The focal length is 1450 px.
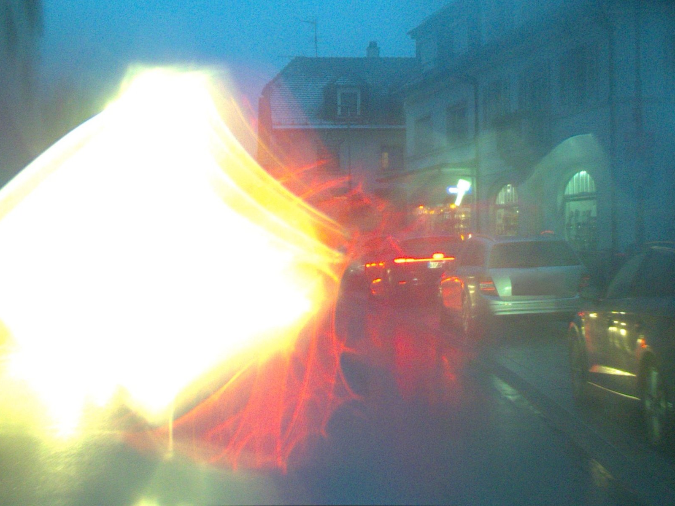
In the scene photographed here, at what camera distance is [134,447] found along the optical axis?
33.6 ft

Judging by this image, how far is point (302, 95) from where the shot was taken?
71132mm

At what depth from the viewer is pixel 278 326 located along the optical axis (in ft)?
130

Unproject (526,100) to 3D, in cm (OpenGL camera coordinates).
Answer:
(592, 477, -4541)

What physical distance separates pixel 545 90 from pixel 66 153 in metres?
26.9

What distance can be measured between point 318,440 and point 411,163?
60.1 m

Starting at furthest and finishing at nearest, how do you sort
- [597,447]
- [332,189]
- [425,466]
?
[332,189] > [597,447] > [425,466]

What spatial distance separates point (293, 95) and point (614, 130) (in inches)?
1359

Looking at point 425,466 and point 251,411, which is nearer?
point 425,466

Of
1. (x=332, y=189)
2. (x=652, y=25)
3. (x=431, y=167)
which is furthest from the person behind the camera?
(x=332, y=189)

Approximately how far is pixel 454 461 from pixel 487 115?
4039 centimetres

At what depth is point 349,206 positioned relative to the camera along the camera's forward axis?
58.6m

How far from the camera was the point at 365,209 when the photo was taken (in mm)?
67761

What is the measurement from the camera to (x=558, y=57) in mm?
42275

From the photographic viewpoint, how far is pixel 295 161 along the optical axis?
69.7m

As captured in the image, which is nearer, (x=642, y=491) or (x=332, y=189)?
(x=642, y=491)

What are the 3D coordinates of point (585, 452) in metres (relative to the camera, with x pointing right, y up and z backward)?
(1.74, -1.39, -10.15)

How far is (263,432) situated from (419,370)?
17847mm

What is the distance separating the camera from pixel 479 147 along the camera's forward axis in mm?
50528

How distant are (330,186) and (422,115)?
1226 cm

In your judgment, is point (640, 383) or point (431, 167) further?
point (431, 167)

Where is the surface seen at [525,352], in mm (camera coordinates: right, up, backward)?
(2579, -1361, -19851)

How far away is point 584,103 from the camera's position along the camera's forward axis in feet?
132
